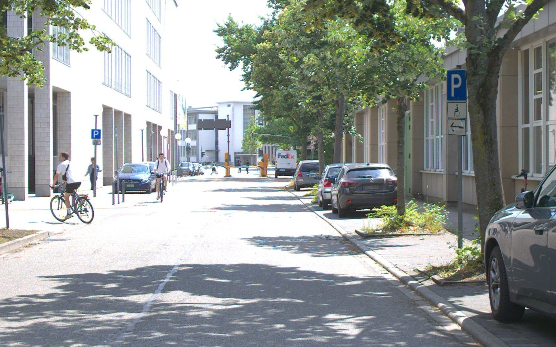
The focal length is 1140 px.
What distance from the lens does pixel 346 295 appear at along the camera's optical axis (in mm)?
13272

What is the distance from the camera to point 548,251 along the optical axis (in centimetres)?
940

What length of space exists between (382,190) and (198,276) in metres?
16.1

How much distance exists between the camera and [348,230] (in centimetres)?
2603

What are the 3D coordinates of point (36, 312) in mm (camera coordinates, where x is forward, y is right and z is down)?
(11714, -2487, 1421)

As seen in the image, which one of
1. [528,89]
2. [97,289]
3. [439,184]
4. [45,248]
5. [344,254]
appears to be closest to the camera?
[97,289]

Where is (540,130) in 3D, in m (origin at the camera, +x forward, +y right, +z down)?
(26.39, 6.06, -0.97)

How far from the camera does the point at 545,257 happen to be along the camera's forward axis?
30.5 ft

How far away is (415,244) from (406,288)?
6.94m

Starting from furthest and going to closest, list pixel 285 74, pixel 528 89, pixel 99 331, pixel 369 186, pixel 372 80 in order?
pixel 285 74 → pixel 369 186 → pixel 528 89 → pixel 372 80 → pixel 99 331

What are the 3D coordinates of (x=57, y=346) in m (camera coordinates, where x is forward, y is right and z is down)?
(9.53, -1.84, 1.44)

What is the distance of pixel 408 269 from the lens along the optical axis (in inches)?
638

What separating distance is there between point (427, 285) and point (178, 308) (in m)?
3.45

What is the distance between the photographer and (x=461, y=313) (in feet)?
37.6

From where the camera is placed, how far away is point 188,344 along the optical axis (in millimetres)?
9537

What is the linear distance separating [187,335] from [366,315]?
234cm

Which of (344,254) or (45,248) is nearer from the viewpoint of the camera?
(344,254)

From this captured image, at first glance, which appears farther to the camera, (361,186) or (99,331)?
(361,186)

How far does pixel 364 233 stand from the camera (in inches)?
966

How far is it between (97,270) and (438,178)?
26.3 meters

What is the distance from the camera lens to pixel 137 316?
11.4 meters

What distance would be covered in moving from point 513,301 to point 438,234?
41.3ft
